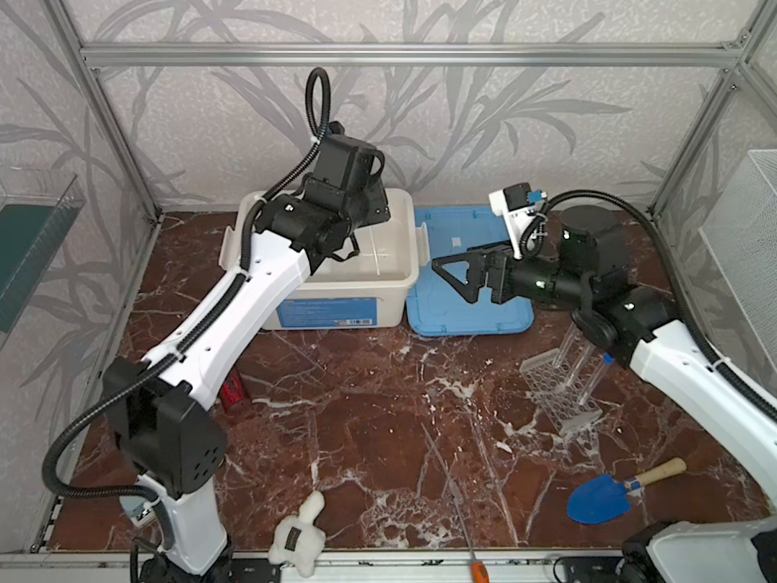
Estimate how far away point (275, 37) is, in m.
0.965
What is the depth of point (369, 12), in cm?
93.2
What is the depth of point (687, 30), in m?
0.955
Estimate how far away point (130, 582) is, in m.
0.712
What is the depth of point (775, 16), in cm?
89.8
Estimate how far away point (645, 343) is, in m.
0.531
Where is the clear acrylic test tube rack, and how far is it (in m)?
(566, 382), 0.938 m
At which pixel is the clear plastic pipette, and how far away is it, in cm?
(454, 488), 84.0 cm
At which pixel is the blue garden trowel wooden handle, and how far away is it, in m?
(600, 499), 0.841 m
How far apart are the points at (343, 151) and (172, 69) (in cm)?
59.6
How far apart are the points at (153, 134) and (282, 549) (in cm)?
83.6
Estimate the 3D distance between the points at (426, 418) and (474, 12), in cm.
71.6
